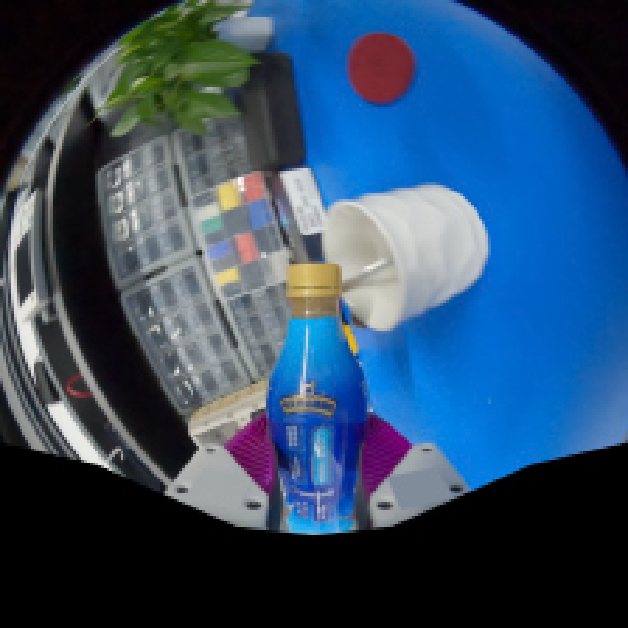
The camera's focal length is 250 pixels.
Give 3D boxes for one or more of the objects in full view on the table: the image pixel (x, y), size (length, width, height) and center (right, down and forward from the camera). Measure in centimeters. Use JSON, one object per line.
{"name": "white ribbed cup", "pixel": [435, 242], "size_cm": [8.0, 7.7, 9.4], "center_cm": [6.9, -4.5, 15.5]}

